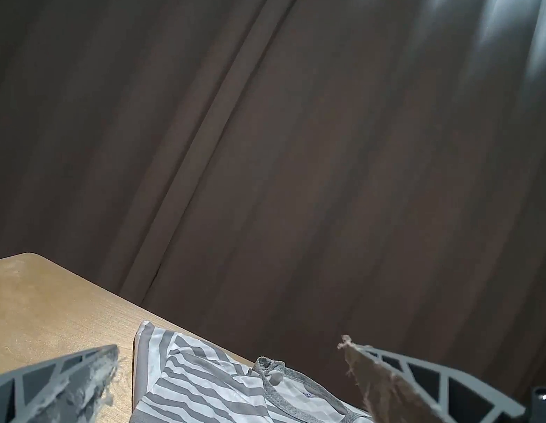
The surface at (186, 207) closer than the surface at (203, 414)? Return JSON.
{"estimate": false}
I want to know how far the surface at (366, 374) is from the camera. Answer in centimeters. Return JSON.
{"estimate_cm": 9.5}
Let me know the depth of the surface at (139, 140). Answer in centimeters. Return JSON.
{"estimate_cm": 103.7}
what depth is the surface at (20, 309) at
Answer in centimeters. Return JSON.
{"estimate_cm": 33.6}
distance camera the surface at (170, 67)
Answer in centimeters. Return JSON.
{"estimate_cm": 104.5}
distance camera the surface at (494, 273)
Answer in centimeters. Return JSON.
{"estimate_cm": 116.3}
